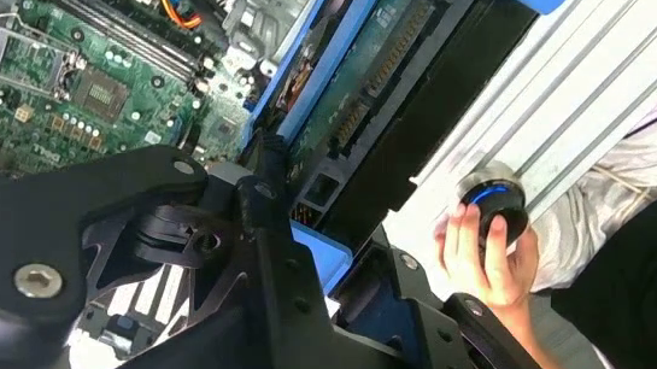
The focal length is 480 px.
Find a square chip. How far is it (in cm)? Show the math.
Location: (100, 93)
Endpoints: (80, 84), (123, 105)
Apparent span = √((123 − 80)² + (105 − 84)²) = 48 px
Physical span ≈ 4.1 cm
Depth = focal length × physical span ÷ apparent span = 480 × 4.1 ÷ 48 = 41.0 cm
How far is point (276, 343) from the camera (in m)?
0.070
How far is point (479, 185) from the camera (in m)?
0.469
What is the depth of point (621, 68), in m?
0.427
